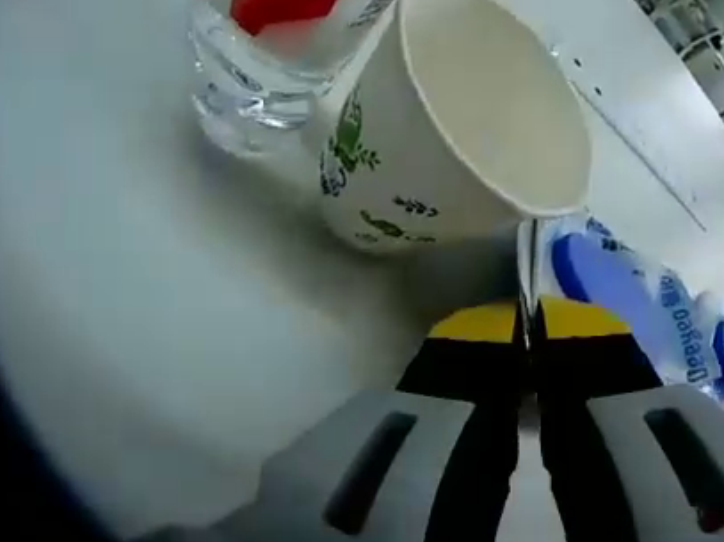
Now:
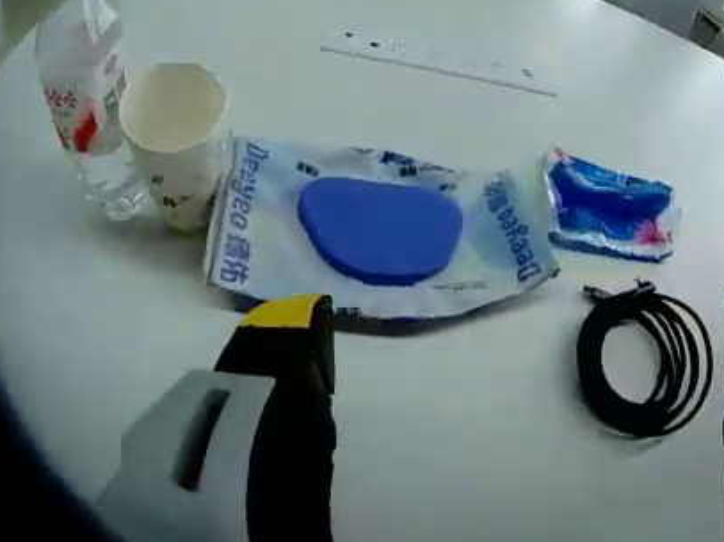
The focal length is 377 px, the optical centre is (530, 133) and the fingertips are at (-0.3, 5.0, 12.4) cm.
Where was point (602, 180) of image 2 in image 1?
out of view
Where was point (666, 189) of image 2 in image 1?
out of view
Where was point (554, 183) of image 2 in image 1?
[708, 334]
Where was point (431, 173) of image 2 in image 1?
[625, 253]
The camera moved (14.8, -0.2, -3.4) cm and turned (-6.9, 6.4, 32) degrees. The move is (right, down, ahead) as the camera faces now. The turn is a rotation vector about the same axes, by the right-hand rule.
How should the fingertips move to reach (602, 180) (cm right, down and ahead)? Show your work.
Match in image 1: out of view, so can't triangulate
Depth by eye ≈ 35.6 cm
Right of the camera = (x - centre x) · depth / focal length = (602 - 530) · 35.6 / 377 = 6.8 cm
Down from the camera = (y - centre y) · depth / focal length = (180 - 133) · 35.6 / 377 = 4.4 cm
From the fingertips = (right, down, depth) - fingertips = (6.8, 4.4, 35.6) - (-0.3, 5.0, 12.4) = (7.1, -0.6, 23.2) cm
Is that point where the fingertips would close? no
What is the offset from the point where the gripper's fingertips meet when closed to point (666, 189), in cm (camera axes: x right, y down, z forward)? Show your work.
Match in image 1: out of view, so can't triangulate
Depth by eye ≈ 34.2 cm
Right of the camera ≈ 13.0 cm
Down from the camera ≈ 5.4 cm
From the fingertips = (right, down, depth) - fingertips = (13.0, 5.4, 34.2) - (-0.3, 5.0, 12.4) = (13.3, 0.4, 21.8) cm
Is that point where the fingertips would close? no
